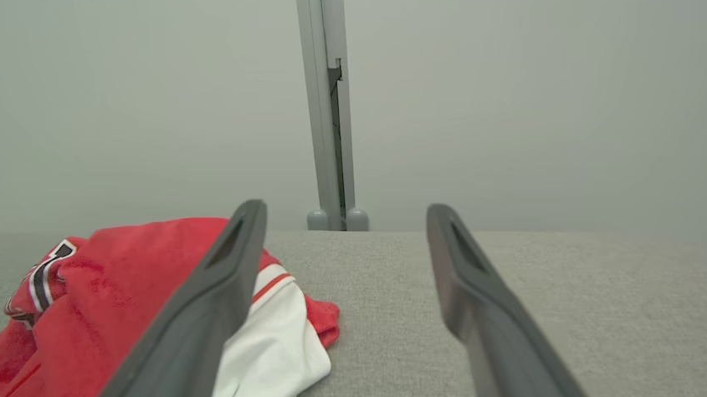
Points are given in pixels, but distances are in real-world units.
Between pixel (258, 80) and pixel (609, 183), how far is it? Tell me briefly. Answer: Straight-line distance, pixel (609, 183) to pixel (258, 80): 0.58 m.
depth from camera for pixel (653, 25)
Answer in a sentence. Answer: The z-distance from the camera to pixel (653, 25) is 0.54 m.
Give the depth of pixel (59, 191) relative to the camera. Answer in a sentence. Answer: Pixel (59, 191) is at a depth of 0.78 m.
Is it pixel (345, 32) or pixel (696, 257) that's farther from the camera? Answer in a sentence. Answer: Between pixel (696, 257) and pixel (345, 32), the one that lies farther from the camera is pixel (345, 32).
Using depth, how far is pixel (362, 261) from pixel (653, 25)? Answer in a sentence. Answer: Pixel (362, 261) and pixel (653, 25) are 0.52 m apart.
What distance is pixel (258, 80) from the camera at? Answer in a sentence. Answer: Along the camera's viewing axis, pixel (258, 80) is 0.64 m out.
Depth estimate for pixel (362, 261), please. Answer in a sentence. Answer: The distance from the camera to pixel (362, 261) comes out to 0.38 m.
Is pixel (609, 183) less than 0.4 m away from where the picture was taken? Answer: No.
